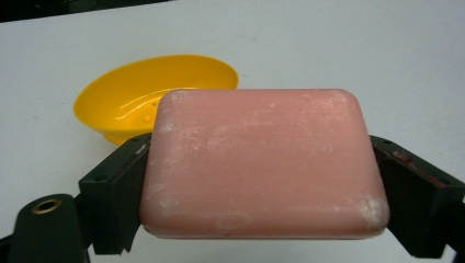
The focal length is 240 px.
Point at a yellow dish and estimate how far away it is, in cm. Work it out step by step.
Pixel: (116, 102)
Edge pixels: (86, 124), (214, 58)
Size in pixels = √((214 - 86)² + (124 - 58)²) = 144 px
Real size ≈ 11.5 cm
Depth = focal length · real size / size in pixels = 240 · 11.5 / 144 = 19.2 cm
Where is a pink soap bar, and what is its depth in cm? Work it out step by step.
Pixel: (263, 172)
Edge pixels: (147, 163), (375, 163)
Size in pixels = 375 - 147 = 228 px
Real size ≈ 7.0 cm
Depth = focal length · real size / size in pixels = 240 · 7.0 / 228 = 7.4 cm
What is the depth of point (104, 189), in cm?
6.1
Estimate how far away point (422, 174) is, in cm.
6.5
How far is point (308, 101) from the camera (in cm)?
8.1
